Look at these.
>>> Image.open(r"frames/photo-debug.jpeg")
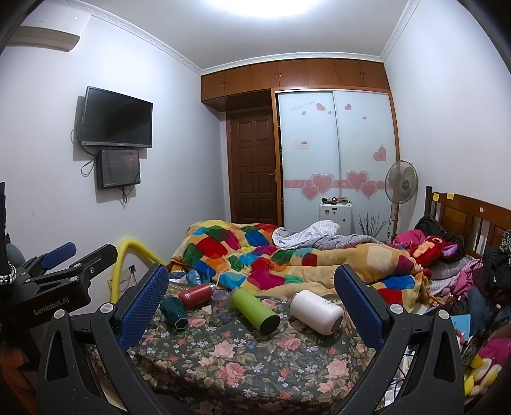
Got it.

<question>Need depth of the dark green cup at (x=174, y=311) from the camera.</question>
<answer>474 mm or so.</answer>
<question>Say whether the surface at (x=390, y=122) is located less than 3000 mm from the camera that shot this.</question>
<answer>Yes</answer>
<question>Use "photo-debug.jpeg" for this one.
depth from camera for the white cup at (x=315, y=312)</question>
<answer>Roughly 418 mm.</answer>
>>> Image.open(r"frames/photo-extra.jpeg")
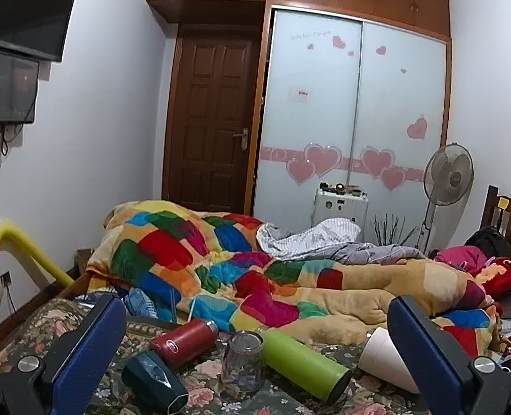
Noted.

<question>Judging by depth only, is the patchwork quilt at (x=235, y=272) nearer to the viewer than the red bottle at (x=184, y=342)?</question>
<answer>No</answer>
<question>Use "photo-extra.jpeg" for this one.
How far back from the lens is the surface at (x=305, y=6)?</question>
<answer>About 2044 mm.</answer>
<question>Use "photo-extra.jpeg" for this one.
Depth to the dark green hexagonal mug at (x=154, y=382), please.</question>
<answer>Its depth is about 369 mm.</answer>
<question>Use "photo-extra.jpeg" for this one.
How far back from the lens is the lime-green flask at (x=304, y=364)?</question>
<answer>Estimated at 440 mm.</answer>
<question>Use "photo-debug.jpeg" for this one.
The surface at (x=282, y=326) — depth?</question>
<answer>About 466 mm.</answer>
